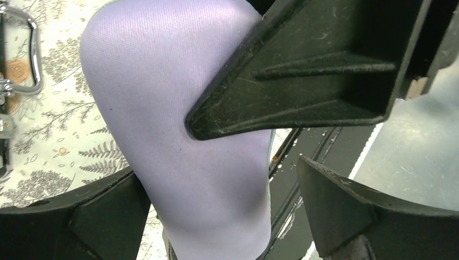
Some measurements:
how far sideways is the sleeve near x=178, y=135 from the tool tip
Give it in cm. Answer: left by 1.9
